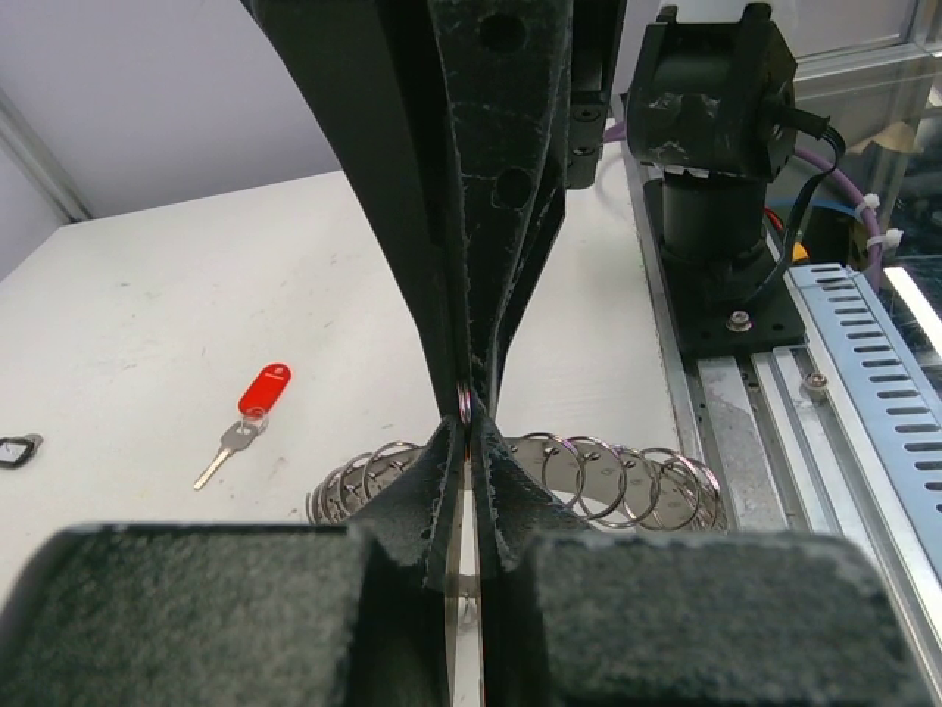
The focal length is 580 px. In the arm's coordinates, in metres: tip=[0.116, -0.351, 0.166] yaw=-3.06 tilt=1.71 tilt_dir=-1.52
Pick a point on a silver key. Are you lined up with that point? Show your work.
Silver key: pixel (240, 435)
Where the gripper would land if lowered straight down: (556, 651)
Error right in the image ≈ -0.195 m
Error up in the image ≈ 0.148 m
Image right, in the arm's axes = (cos(yaw), sin(yaw)) = (cos(-3.06), sin(-3.06)) = (-0.997, -0.082)
Image up, in the arm's axes = (-sin(yaw), cos(yaw)) = (0.082, -0.997)
Move = error right × image right + error up × image up = -0.195 × (-0.997, -0.082) + 0.148 × (0.082, -0.997) = (0.207, -0.132) m
Target = tip + move = (0.116, -0.351) + (0.207, -0.132) = (0.323, -0.483) m
Distance to move = √(0.207² + (-0.132)²) = 0.246 m
Lined up (within 0.02 m)? 0.246 ≥ 0.02, so no
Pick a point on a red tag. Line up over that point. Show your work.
Red tag: pixel (259, 398)
Where the gripper would land if lowered straight down: (556, 651)
Error right in the image ≈ -0.186 m
Error up in the image ≈ 0.173 m
Image right, in the arm's axes = (cos(yaw), sin(yaw)) = (cos(-3.06), sin(-3.06)) = (-0.997, -0.082)
Image up, in the arm's axes = (-sin(yaw), cos(yaw)) = (0.082, -0.997)
Move = error right × image right + error up × image up = -0.186 × (-0.997, -0.082) + 0.173 × (0.082, -0.997) = (0.200, -0.157) m
Target = tip + move = (0.116, -0.351) + (0.200, -0.157) = (0.316, -0.508) m
Distance to move = √(0.200² + (-0.157)²) = 0.254 m
Lined up already (within 0.02 m)? 0.254 ≥ 0.02, so no
